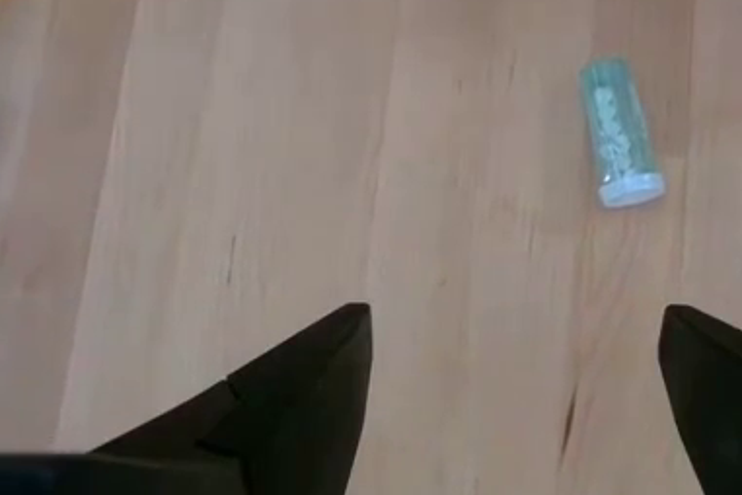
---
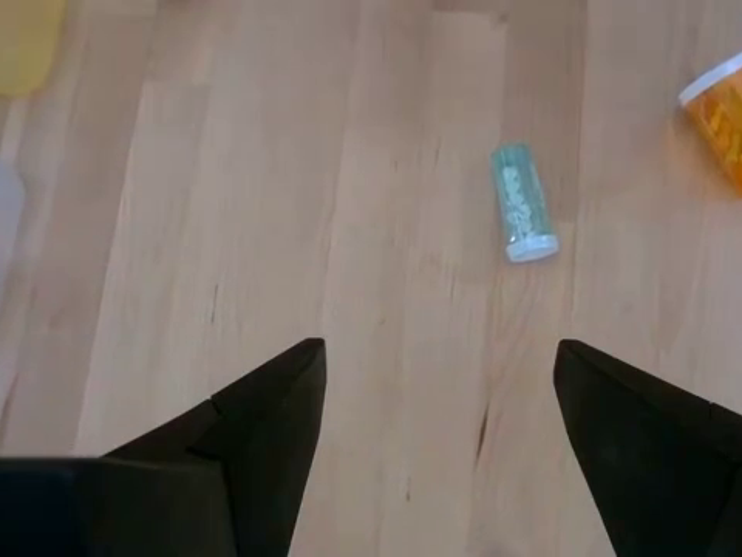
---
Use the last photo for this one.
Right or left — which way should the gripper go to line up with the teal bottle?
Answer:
Right
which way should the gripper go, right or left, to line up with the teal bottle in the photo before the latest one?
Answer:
Right
